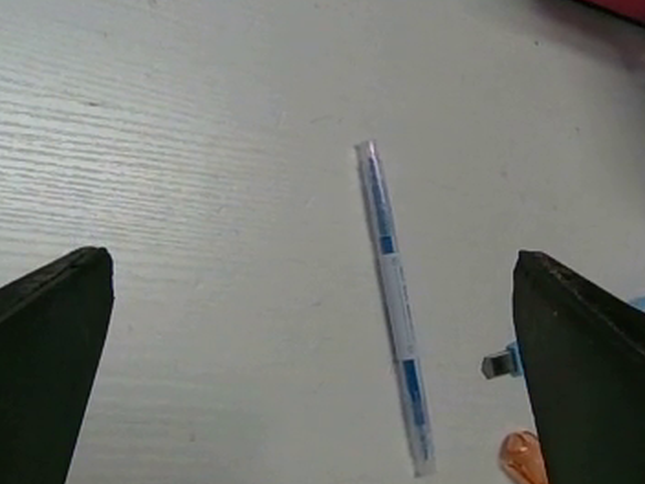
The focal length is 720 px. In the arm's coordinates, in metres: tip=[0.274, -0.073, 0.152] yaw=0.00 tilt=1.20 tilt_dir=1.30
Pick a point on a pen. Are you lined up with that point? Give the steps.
Pen: pixel (407, 365)
Spot straight below the gripper: (106, 304)
Offset right in the picture ≈ 0.137 m
Offset up in the picture ≈ -0.023 m
Picture right, in the arm's axes = (cos(yaw), sin(yaw)) = (cos(0.00), sin(0.00)) = (1.000, 0.000)
Picture up, in the arm's axes = (-sin(yaw), cos(yaw)) = (0.000, 1.000)
Move = offset right × picture right + offset up × picture up = 0.137 × (1.000, 0.000) + (-0.023) × (0.000, 1.000) = (0.137, -0.023) m
Target = tip + move = (0.274, -0.073) + (0.137, -0.023) = (0.411, -0.096) m
Distance to move = √(0.137² + (-0.023)²) = 0.139 m
Lined up (within 0.02 m)? 0.139 ≥ 0.02, so no
